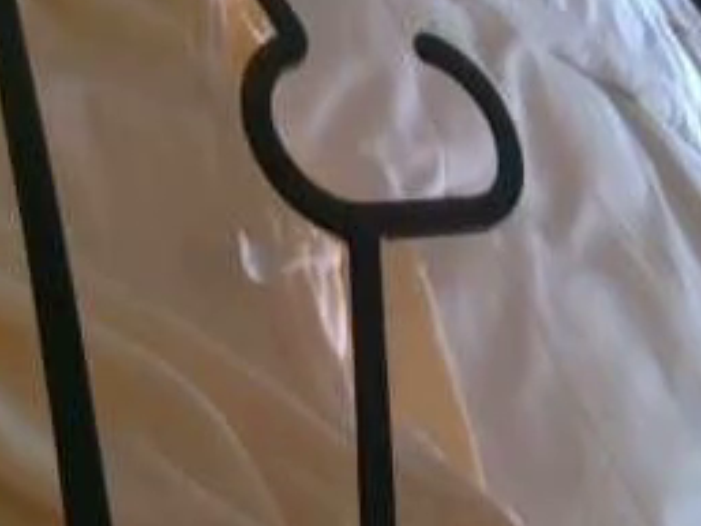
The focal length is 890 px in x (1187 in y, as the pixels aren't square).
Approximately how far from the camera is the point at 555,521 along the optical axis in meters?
0.42

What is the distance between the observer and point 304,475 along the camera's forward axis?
0.29 m

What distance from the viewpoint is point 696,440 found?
1.892 feet

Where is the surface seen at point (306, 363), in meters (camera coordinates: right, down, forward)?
(-0.016, 0.028, 0.326)

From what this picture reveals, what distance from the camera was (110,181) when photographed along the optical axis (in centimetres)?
34.6

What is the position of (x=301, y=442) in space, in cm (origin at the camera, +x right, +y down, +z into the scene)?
(-1.7, 4.6, 29.9)

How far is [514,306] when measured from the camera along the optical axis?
52.7cm

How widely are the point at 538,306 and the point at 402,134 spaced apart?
11.6 centimetres

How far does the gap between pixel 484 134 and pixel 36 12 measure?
0.34 meters

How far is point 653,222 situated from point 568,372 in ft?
1.02

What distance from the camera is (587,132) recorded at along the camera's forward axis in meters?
0.79

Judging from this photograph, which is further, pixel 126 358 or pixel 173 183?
pixel 173 183

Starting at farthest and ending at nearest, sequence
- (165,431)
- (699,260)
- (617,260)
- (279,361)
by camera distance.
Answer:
(699,260), (617,260), (279,361), (165,431)

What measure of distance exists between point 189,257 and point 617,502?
25.7 cm

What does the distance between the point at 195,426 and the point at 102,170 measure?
10.8cm

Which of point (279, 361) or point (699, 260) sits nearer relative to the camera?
point (279, 361)

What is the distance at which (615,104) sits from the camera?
0.98m

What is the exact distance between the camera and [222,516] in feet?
0.83

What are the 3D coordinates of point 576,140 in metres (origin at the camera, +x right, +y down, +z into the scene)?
(0.189, -0.076, 0.755)

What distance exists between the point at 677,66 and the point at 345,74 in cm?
68.9

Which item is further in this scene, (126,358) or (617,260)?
(617,260)

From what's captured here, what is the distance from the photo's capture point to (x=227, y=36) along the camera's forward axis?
16.79 inches

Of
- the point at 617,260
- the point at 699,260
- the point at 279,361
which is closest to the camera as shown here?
the point at 279,361
